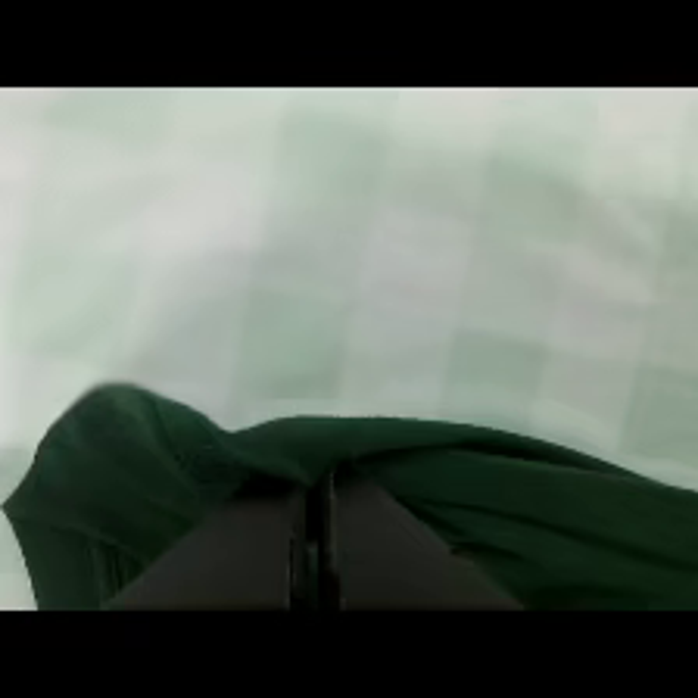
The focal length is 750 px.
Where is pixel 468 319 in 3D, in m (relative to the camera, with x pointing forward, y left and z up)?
(0.276, -0.053, 0.015)

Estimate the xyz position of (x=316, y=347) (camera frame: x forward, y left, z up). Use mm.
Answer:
(266, 3, 5)

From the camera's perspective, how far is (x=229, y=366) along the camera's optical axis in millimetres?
261

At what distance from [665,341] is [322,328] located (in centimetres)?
13.5

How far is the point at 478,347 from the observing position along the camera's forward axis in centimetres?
27.8

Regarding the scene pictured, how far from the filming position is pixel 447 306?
0.900 feet

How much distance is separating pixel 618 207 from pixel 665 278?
3.3cm

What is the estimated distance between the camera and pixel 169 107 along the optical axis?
0.826 ft

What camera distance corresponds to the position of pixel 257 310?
0.261 m

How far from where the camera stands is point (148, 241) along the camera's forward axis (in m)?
0.257

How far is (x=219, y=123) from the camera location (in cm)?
25.5

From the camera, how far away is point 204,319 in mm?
259

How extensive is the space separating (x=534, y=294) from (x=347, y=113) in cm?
9.5

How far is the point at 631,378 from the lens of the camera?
0.290 metres

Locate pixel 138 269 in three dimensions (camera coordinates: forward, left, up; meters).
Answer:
(0.258, 0.064, 0.032)

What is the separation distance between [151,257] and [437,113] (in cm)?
11.5

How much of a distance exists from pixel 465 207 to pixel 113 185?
125mm

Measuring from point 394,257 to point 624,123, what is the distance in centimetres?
10.3
